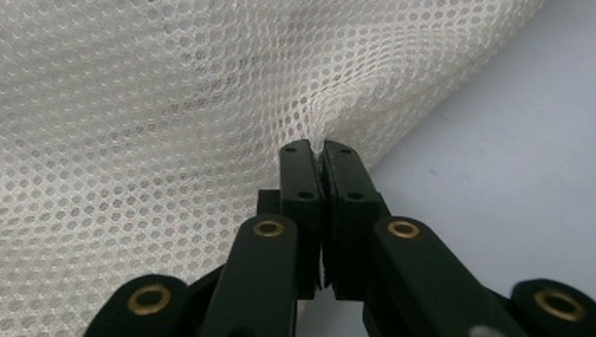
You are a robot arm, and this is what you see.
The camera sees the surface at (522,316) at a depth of 5.6 centimeters.
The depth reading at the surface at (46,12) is 13.6 centimeters.
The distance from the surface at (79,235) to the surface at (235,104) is 8.0 centimeters.
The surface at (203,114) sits 15.5 centimeters from the camera.
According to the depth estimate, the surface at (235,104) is 15.4 centimeters from the camera.
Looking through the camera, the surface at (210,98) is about 15.4 centimeters away.
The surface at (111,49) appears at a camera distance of 14.5 centimeters.
